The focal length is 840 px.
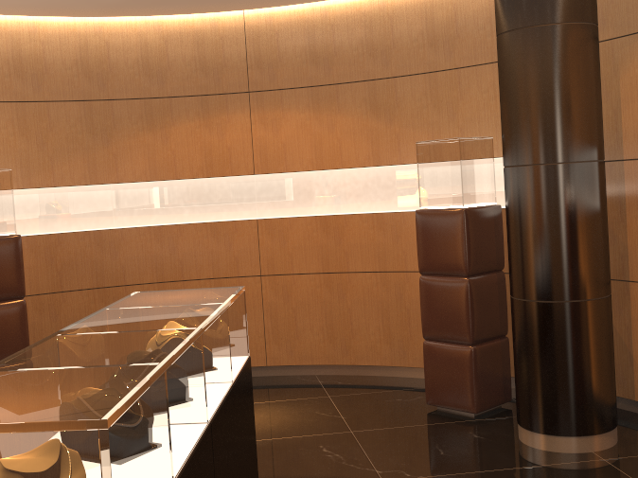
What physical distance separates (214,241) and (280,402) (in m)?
1.66

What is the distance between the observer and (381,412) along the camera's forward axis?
20.9ft

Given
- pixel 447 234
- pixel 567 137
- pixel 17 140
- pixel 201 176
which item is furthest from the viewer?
pixel 201 176

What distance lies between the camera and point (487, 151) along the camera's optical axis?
618 centimetres

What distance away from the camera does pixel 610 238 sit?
5.99 metres

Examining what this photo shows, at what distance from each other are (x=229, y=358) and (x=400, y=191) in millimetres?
3694

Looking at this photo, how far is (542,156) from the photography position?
5.14 meters

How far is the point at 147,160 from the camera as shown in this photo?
7473 mm

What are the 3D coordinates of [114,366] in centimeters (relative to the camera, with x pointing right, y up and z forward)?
(-63, -39, 257)

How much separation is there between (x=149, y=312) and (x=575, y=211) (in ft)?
9.03

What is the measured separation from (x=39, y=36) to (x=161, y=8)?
1.09 meters

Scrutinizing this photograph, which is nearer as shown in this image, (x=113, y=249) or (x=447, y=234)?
(x=447, y=234)

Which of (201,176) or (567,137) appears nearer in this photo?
(567,137)

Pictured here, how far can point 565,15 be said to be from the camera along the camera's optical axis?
5050 mm

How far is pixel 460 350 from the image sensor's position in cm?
608

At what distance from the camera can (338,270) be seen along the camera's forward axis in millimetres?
7493

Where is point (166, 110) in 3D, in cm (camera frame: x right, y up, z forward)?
(-138, 116, 748)

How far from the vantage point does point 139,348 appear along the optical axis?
9.33 feet

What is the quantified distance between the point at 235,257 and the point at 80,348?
4715 mm

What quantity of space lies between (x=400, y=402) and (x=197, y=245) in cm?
234

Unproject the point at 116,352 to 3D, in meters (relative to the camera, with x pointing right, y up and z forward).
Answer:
(-0.68, -0.38, 2.80)

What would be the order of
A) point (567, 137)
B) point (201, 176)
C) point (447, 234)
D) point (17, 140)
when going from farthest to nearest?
point (201, 176) → point (17, 140) → point (447, 234) → point (567, 137)

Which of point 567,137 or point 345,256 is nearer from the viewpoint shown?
point 567,137
